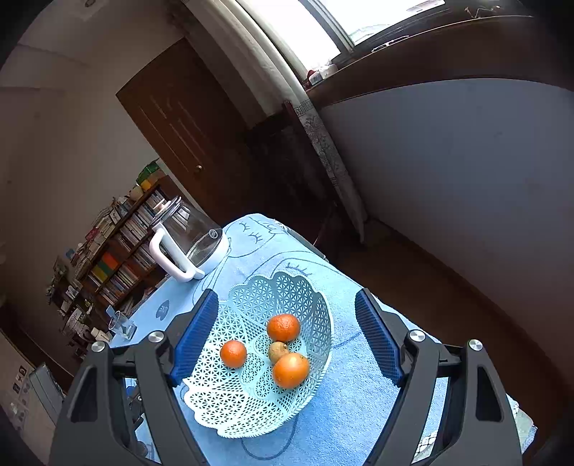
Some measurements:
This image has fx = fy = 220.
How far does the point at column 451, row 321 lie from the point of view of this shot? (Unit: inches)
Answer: I'd estimate 25.0 in.
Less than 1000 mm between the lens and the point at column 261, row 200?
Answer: no
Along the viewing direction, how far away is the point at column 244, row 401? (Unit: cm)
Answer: Roughly 20.5 cm from the viewpoint.
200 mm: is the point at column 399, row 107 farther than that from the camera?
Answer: yes
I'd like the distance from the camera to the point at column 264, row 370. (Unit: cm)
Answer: The camera is 23.4 cm from the point at column 264, row 370.
